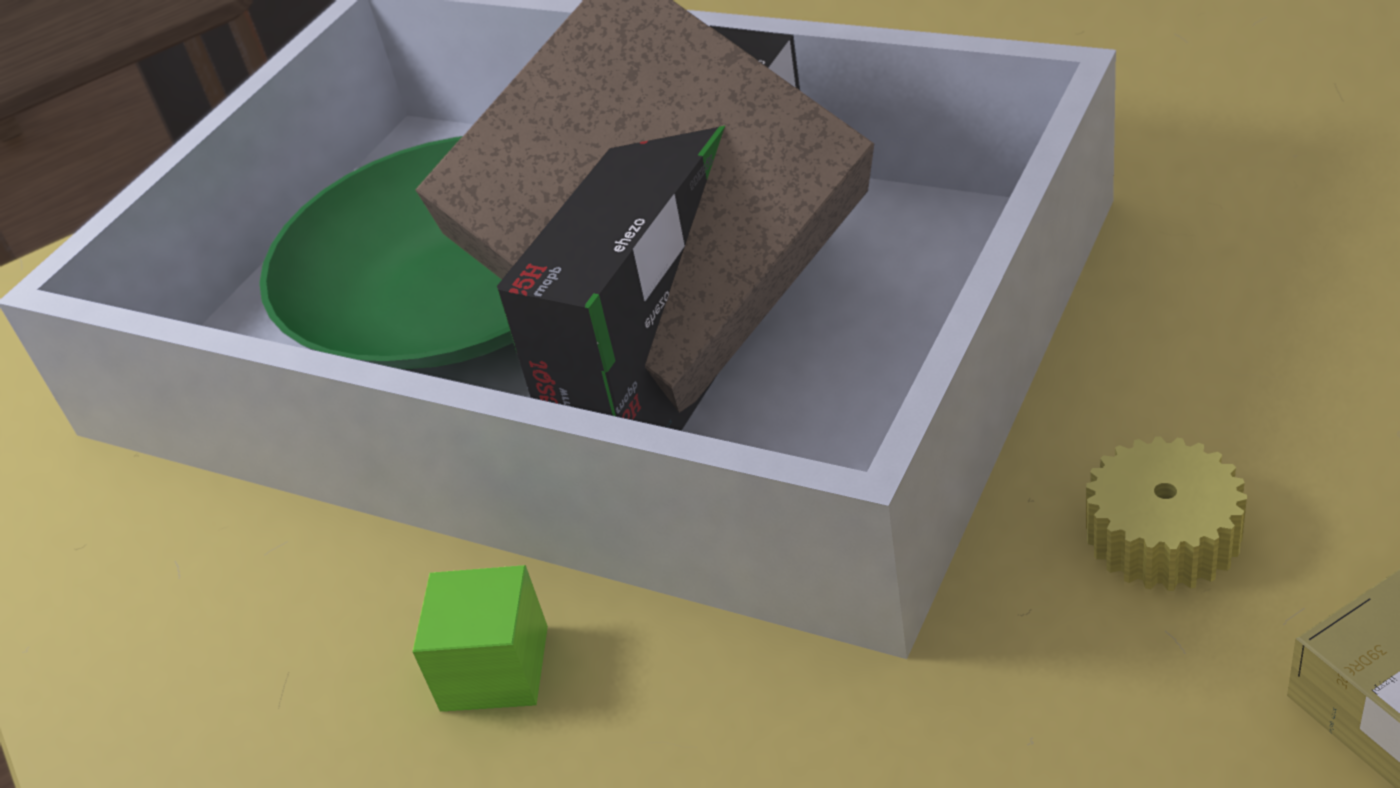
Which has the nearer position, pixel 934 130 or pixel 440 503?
pixel 440 503

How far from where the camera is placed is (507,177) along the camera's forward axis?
0.592 meters

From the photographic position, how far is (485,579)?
0.531 meters

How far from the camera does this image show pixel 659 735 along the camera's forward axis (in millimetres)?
514

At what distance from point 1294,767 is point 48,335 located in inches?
19.14

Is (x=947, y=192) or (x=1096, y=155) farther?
(x=947, y=192)

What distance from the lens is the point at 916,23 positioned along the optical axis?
0.816m

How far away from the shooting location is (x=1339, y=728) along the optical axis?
46.9cm

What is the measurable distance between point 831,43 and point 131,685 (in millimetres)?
383

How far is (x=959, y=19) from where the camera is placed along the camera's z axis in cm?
81.2

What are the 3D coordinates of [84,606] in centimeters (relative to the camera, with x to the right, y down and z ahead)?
(-23.6, 8.1, 60.2)

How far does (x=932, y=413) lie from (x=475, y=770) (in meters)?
0.190

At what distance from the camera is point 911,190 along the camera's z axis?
70.5 cm

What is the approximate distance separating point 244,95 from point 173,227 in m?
0.074

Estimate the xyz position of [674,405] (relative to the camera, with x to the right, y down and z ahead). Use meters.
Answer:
(-0.010, 0.004, 0.599)

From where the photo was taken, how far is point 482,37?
76.4 centimetres

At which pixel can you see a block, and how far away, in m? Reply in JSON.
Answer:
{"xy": [481, 638], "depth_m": 0.512}
